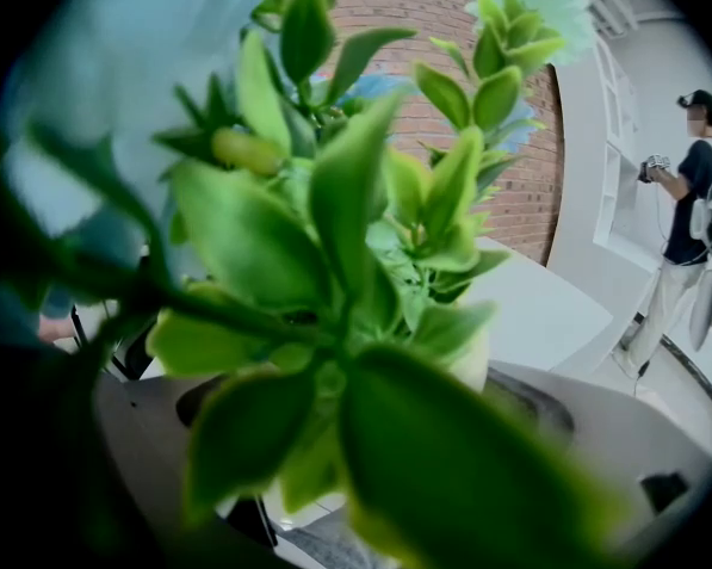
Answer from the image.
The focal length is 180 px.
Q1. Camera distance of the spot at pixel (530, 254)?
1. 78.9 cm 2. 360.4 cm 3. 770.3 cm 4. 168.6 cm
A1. 1

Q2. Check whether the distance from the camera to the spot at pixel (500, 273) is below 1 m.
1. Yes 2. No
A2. 1

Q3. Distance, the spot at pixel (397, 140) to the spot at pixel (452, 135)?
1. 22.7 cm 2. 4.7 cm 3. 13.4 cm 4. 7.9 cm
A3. 1

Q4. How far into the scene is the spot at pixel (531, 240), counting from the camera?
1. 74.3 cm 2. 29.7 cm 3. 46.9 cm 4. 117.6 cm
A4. 1

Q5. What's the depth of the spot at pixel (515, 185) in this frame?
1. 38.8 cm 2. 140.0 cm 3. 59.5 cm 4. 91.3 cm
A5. 3

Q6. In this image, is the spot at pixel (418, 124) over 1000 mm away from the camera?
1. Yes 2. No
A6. 2

